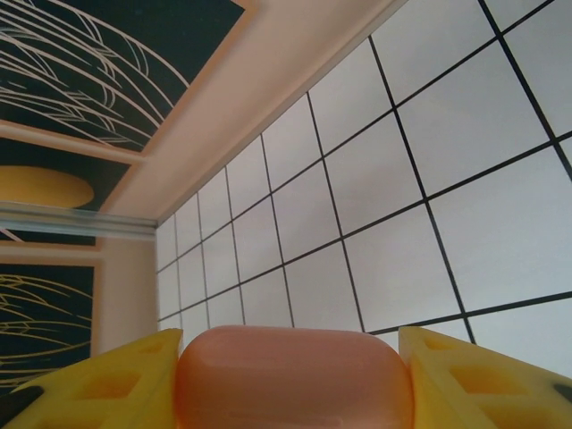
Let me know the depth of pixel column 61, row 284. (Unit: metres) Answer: Around 0.692 m.
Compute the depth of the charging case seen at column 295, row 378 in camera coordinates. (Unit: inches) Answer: Close to 2.9 in.
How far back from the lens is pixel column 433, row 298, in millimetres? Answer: Looks like 295 mm.
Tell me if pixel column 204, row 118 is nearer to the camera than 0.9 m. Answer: yes
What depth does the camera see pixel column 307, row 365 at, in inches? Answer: I'd say 3.0 in.
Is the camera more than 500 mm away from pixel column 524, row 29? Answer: no
